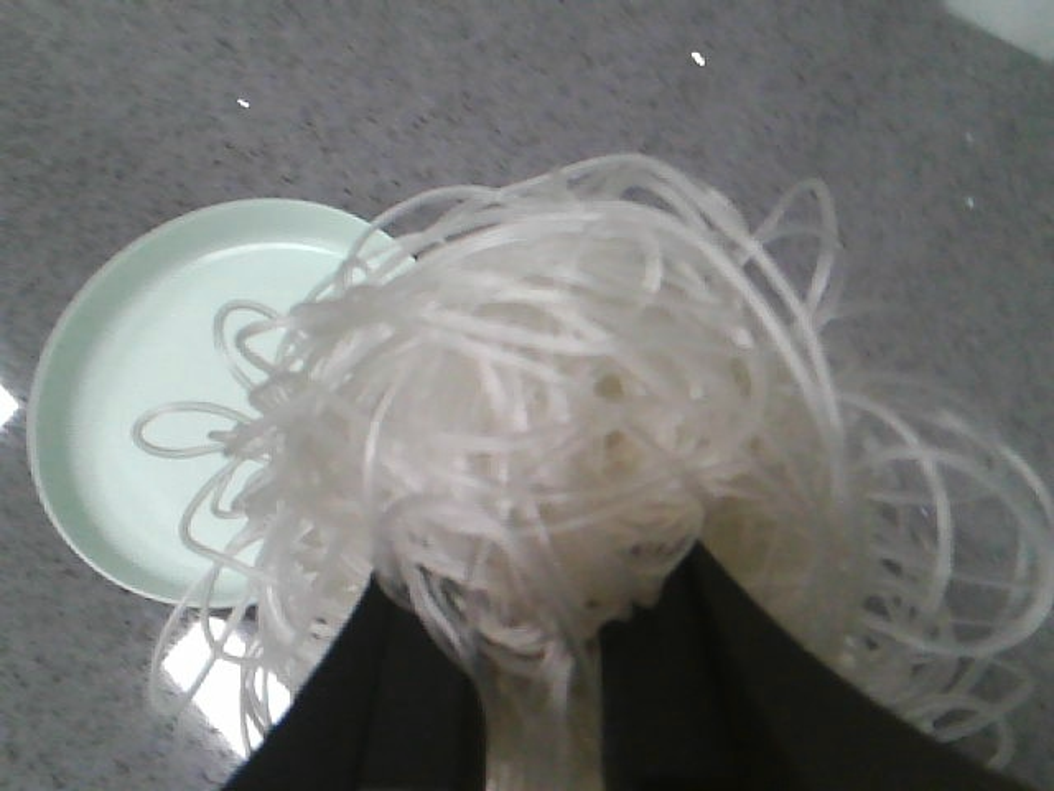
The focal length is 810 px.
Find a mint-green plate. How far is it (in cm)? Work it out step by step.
Position in the image: (129, 346)
Edges: (81, 556), (245, 202)
Size in pixels = √((245 - 81)² + (556 - 202)²) = 390 px
True size ≈ 17.1 cm
Depth = focal length × true size / size in pixels = 810 × 17.1 / 390 = 35.5 cm
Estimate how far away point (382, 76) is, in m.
0.44
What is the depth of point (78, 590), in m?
0.34
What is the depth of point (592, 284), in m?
0.12
